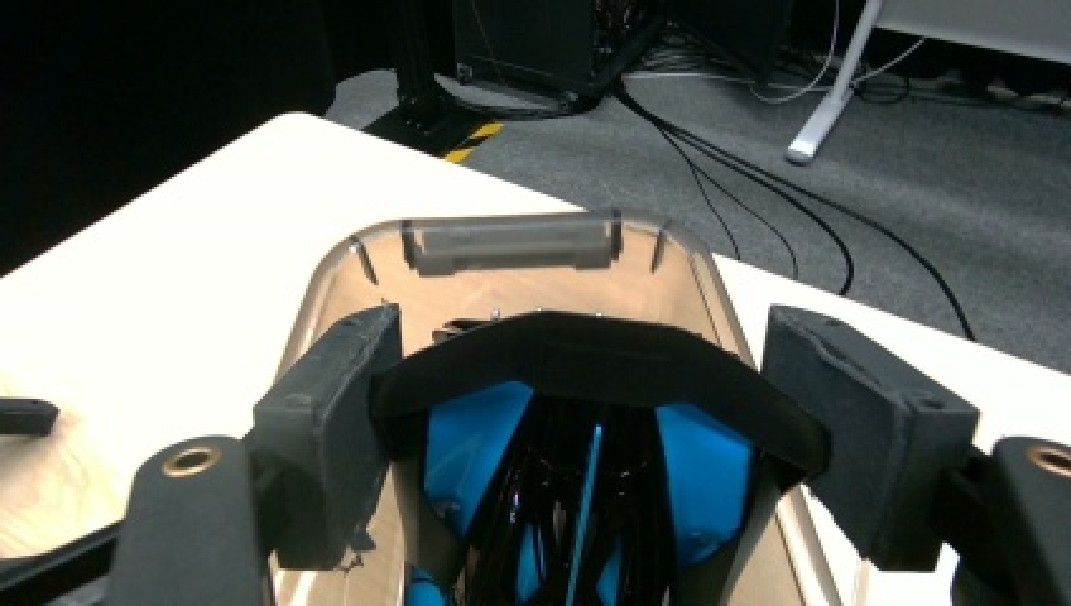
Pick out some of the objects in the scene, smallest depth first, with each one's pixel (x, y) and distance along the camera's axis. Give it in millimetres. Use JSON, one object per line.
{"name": "blue plastic object", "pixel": [708, 465], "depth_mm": 92}
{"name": "blue plastic object", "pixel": [471, 433], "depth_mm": 95}
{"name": "clear plastic bin", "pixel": [617, 263], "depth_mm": 254}
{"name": "black cable", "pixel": [726, 160], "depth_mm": 1556}
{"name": "black cable", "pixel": [493, 112], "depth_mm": 1727}

